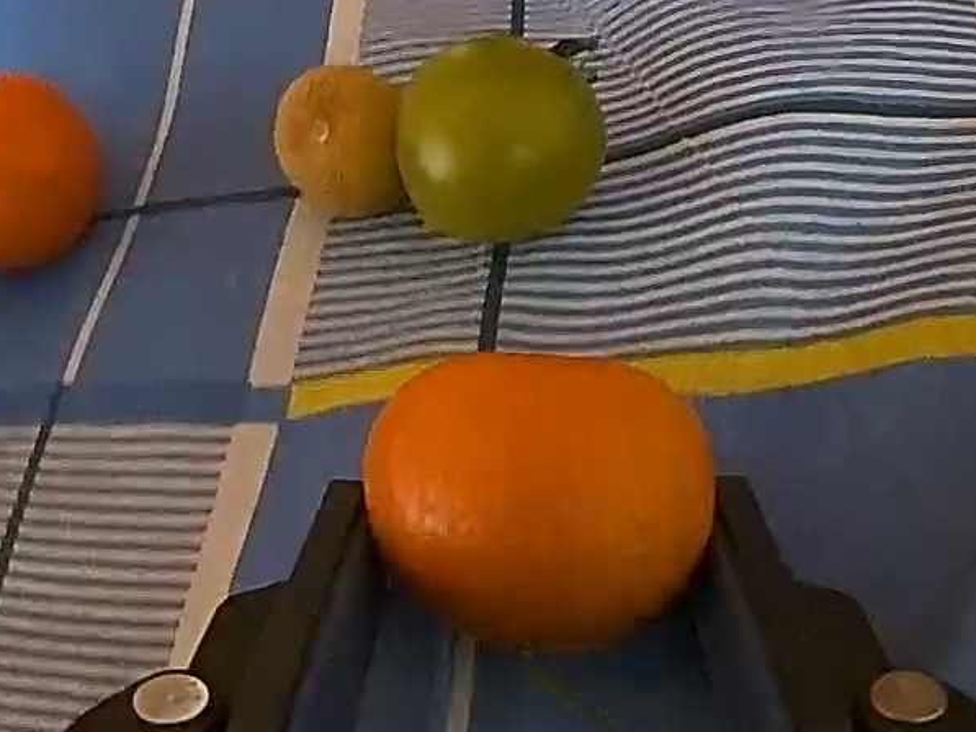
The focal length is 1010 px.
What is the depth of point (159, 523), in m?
0.14
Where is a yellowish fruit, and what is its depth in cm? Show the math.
Pixel: (342, 111)
Edges: (334, 65), (340, 215)
Size in the image = sqrt((340 - 334)^2 + (215 - 65)^2) = 150 px
True size ≈ 2.7 cm
Depth = focal length * true size / size in the image = 1010 * 2.7 / 150 = 18.2 cm
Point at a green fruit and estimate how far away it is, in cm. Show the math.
Pixel: (496, 141)
Edges: (398, 138), (604, 138)
Size in the image = 604 - 398 = 206 px
True size ≈ 3.2 cm
Depth = focal length * true size / size in the image = 1010 * 3.2 / 206 = 15.7 cm
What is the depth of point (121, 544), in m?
0.14
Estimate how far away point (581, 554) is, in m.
0.10
